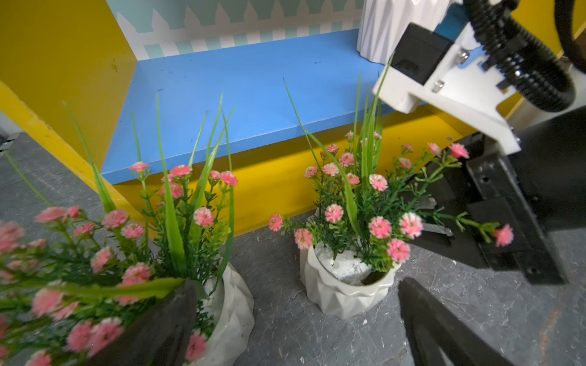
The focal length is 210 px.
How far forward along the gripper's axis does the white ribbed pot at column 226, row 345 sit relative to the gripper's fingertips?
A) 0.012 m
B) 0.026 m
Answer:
B)
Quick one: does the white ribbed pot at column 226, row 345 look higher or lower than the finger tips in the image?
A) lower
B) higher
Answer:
A)
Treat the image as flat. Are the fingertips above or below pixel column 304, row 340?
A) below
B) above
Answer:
B)
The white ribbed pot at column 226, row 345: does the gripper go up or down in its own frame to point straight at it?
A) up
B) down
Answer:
B)
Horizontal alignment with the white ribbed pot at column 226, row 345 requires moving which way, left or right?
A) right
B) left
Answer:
B)
